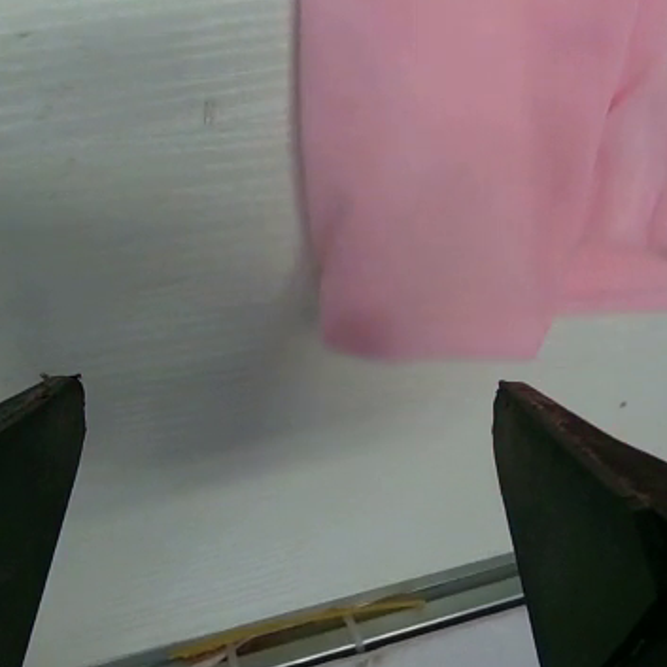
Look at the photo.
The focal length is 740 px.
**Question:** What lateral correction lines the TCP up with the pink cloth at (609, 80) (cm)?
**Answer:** right: 9.5

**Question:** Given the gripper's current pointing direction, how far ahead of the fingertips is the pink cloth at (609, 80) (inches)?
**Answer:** 4.6

